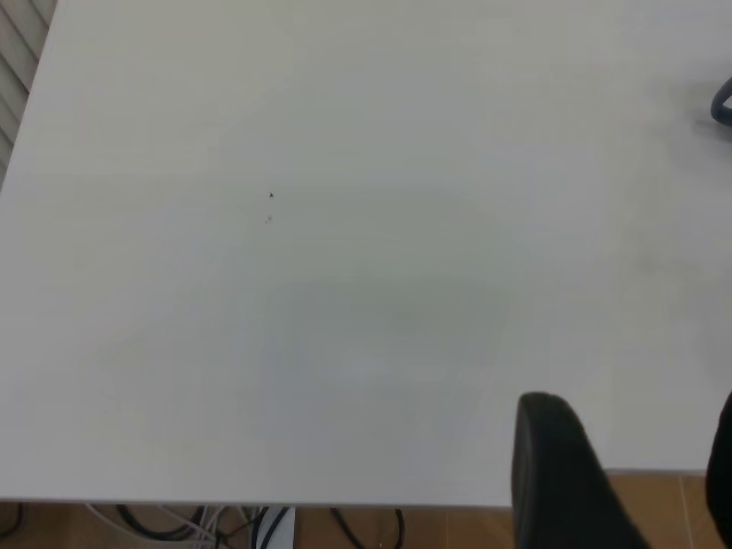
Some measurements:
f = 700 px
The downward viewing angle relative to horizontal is 63°.
